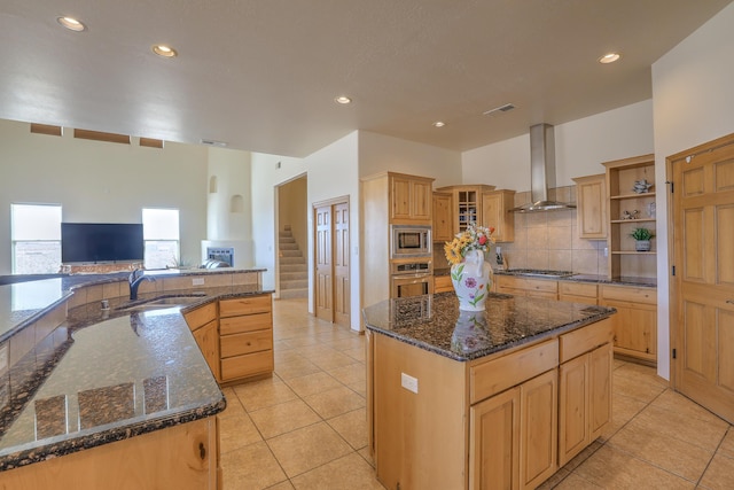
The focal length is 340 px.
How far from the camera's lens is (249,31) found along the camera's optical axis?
8.54 feet

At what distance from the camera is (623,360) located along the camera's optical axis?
386 centimetres

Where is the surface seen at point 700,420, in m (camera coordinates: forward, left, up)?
(2.52, -2.50, -1.32)

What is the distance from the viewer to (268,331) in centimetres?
342

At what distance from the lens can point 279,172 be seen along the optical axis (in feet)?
26.0

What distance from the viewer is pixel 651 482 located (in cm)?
191

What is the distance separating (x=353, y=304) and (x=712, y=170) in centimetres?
415

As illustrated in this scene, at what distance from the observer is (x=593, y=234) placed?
4.23 metres

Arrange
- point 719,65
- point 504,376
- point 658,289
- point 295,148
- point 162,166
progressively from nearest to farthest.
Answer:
point 504,376 → point 719,65 → point 658,289 → point 295,148 → point 162,166

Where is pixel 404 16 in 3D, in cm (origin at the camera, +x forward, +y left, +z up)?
(246, -27, 167)

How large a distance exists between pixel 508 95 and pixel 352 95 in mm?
1790

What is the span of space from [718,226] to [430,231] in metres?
3.01

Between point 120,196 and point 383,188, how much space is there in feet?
27.8

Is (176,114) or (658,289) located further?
(176,114)

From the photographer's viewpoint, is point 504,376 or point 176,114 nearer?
point 504,376

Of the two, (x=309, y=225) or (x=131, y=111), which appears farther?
(x=309, y=225)

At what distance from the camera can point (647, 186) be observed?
3799 mm

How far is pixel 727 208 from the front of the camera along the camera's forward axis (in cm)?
249

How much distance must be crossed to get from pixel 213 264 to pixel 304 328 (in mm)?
4245

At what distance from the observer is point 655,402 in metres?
2.82

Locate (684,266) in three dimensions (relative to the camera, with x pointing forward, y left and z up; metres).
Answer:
(2.89, -2.73, -0.19)

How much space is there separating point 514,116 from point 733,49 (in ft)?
7.17

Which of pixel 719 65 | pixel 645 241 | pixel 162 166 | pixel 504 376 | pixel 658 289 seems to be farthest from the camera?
pixel 162 166
